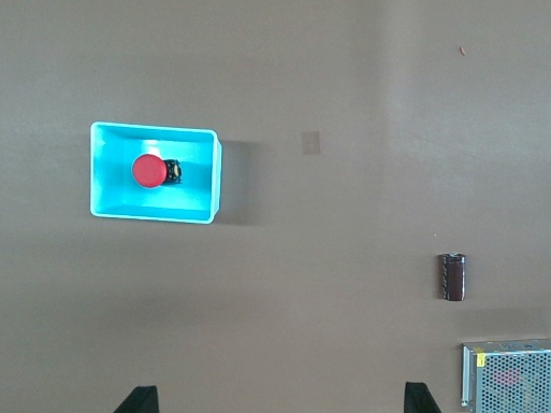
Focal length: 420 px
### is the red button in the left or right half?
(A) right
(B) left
B

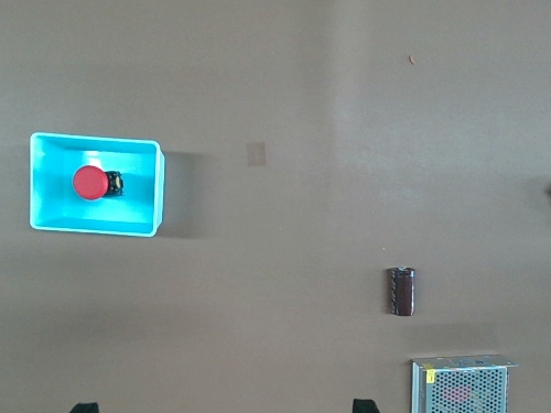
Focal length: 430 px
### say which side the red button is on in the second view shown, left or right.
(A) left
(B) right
A

